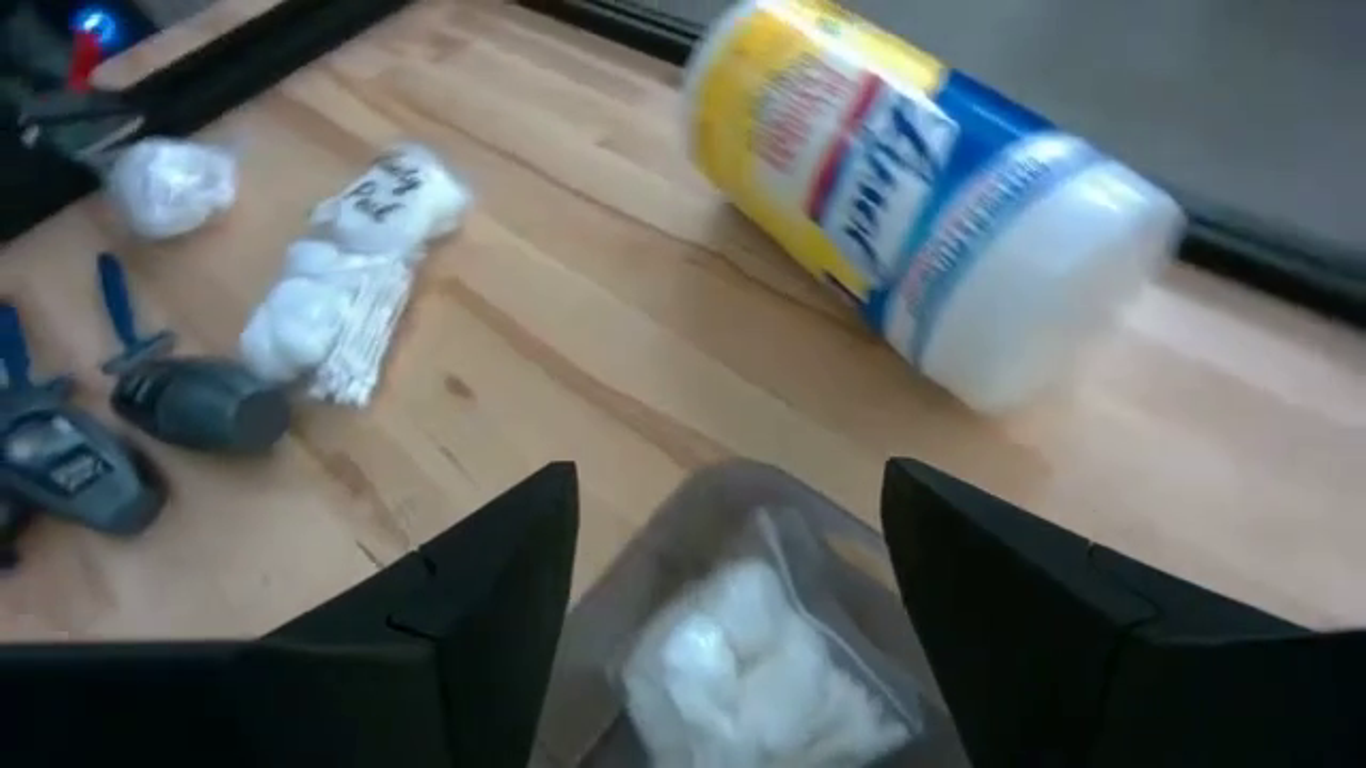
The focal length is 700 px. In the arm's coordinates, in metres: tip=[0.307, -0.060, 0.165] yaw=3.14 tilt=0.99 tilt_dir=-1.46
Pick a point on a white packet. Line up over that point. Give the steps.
White packet: pixel (752, 656)
Spot straight below the gripper: (785, 689)
Error right in the picture: about -0.009 m
Error up in the picture: about 0.009 m
Picture right, in the arm's axes = (cos(yaw), sin(yaw)) = (cos(3.14), sin(3.14)) = (-1.000, 0.002)
Picture up, in the arm's axes = (-sin(yaw), cos(yaw)) = (-0.002, -1.000)
Move = error right * picture right + error up * picture up = -0.009 * (-1.000, 0.002) + 0.009 * (-0.002, -1.000) = (0.009, -0.009) m
Target = tip + move = (0.307, -0.060) + (0.009, -0.009) = (0.316, -0.069) m
Distance to move = sqrt(0.009^2 + (-0.009)^2) = 0.013 m
Lined up to begin with (within 0.02 m)? 0.013 < 0.02, so yes
